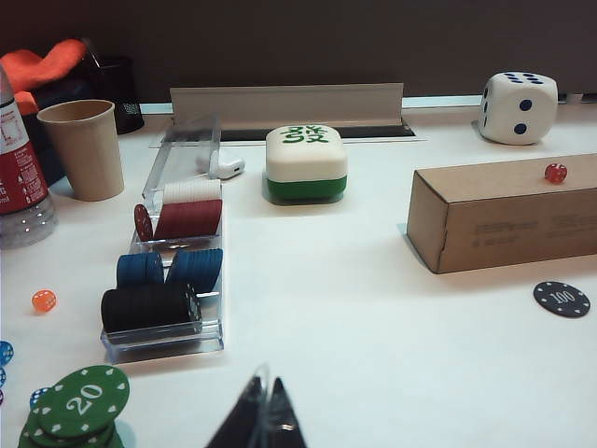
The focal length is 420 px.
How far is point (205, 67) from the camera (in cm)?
68.5
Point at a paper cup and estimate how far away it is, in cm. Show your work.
Position in the image: (85, 150)
Edges: (74, 101), (87, 200)
Span in pixels = √((87 - 74)² + (200 - 101)²) = 100 px
Real span ≈ 10.8 cm
Depth = focal length · real span / span in pixels = 420 · 10.8 / 100 = 45.4 cm
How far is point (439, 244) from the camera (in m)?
0.34
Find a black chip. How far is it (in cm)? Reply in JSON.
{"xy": [562, 299], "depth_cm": 32.4}
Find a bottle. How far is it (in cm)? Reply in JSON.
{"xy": [20, 172], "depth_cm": 36.8}
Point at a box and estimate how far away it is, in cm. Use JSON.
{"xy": [508, 215], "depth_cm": 33.6}
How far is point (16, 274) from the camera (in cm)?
36.2
